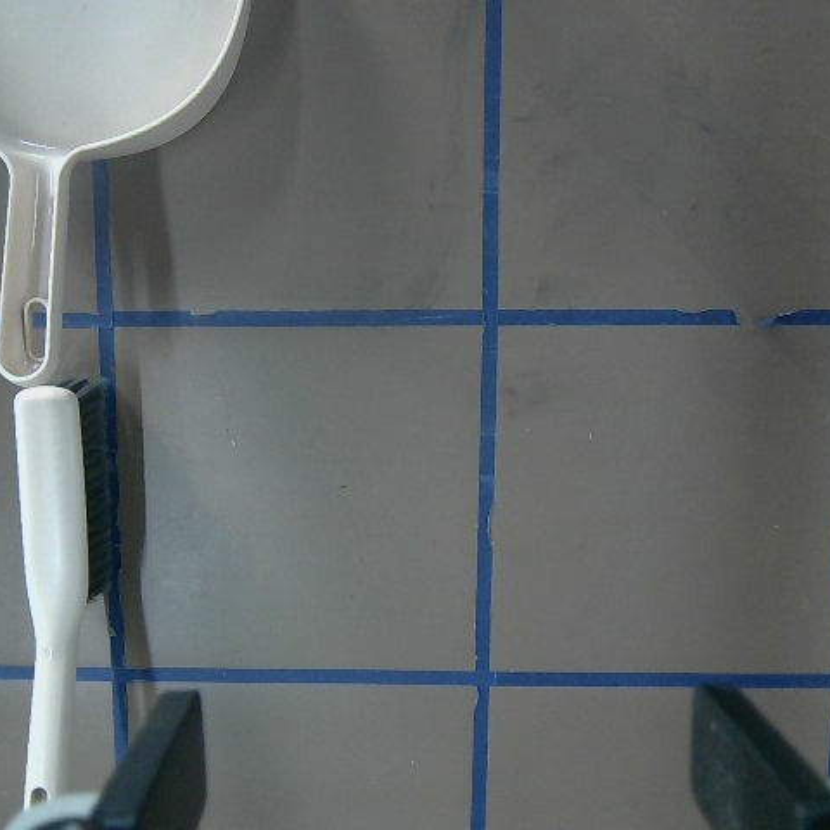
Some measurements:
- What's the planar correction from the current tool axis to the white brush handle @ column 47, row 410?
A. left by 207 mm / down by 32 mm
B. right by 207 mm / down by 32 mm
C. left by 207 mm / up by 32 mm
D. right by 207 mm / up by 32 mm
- C
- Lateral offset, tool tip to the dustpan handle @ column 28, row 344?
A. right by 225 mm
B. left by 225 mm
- B
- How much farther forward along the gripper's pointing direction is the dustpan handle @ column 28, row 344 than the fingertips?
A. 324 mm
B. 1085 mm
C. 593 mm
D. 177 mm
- A
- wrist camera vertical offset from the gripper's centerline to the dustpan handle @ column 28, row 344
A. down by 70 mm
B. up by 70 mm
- B
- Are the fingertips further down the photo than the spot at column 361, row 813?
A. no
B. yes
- A
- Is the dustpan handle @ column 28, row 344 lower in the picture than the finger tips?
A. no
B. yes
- A
